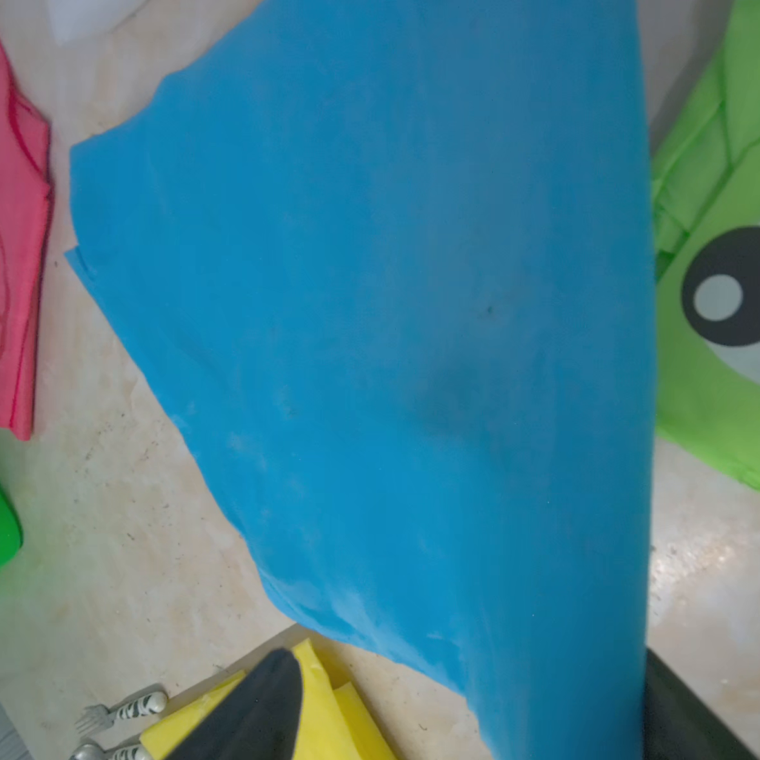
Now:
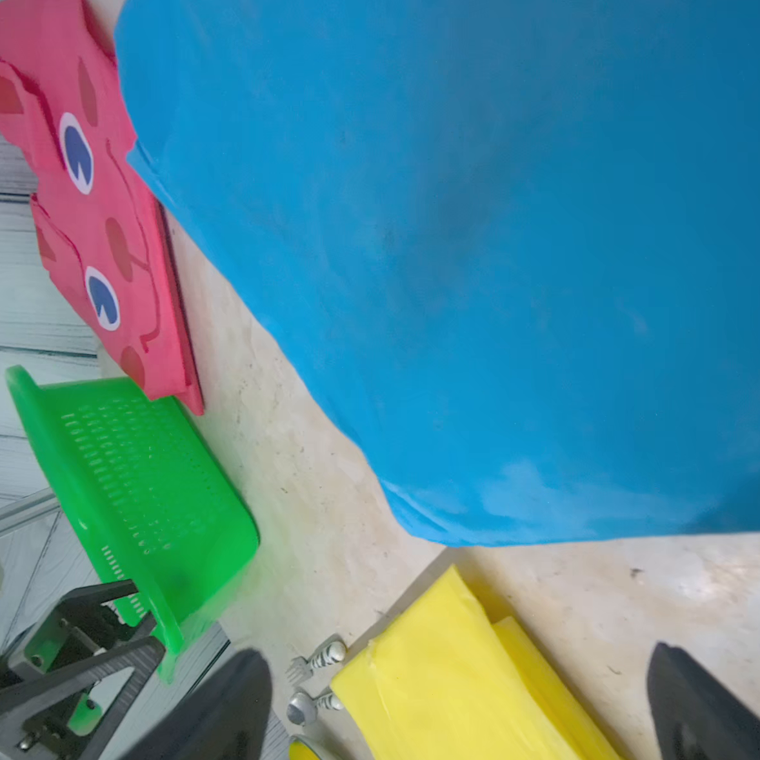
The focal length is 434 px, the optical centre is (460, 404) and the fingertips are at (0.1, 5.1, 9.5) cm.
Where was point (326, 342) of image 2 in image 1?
[232, 447]
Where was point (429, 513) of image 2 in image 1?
[290, 602]
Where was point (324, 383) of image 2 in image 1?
[219, 475]
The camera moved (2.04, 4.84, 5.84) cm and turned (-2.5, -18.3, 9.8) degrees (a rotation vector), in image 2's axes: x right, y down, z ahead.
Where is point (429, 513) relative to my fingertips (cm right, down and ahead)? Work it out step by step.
Match in image 1: (290, 602)
Lens distortion: small, but non-square pixels can throw off triangulation
Estimated depth ~ 19.3 cm
Right of the camera ~ -1.4 cm
Down from the camera ~ 4.5 cm
From the fingertips = (right, down, depth) - fingertips = (-1.4, 4.5, 19.3) - (0.1, 5.1, 9.5) = (-1.5, -0.6, 9.8) cm
Between the fingers? no
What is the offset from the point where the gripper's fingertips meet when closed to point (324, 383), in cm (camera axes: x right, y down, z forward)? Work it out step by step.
Match in image 1: (219, 475)
Lens distortion: small, but non-square pixels can throw off triangulation
Estimated depth ~ 20.0 cm
Right of the camera = (x - centre x) * depth / focal length = (324 - 460) * 20.0 / 434 = -6.3 cm
Down from the camera = (y - centre y) * depth / focal length = (383 - 404) * 20.0 / 434 = -1.0 cm
From the fingertips = (right, down, depth) - fingertips = (-6.3, -1.0, 20.0) - (0.1, 5.1, 9.5) = (-6.4, -6.1, 10.5) cm
Between the fingers? no
